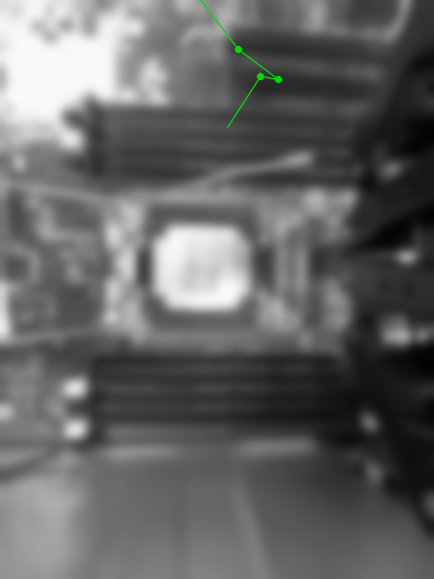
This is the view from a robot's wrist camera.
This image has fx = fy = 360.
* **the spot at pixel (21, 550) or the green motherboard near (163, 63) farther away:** the green motherboard near (163, 63)
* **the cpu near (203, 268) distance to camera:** 7 inches
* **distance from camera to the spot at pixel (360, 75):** 8 inches
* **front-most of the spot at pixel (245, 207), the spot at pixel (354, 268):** the spot at pixel (354, 268)
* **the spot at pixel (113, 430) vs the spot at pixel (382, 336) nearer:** the spot at pixel (382, 336)
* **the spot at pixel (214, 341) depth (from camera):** 7 inches
